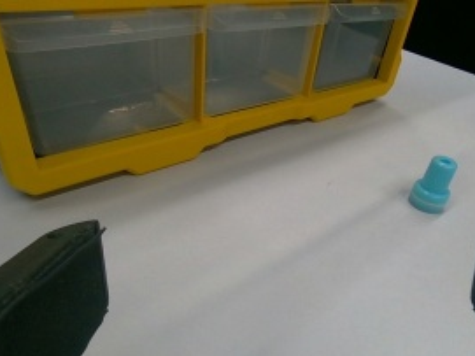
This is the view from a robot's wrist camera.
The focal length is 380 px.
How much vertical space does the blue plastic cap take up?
36 mm
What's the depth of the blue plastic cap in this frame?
272 mm
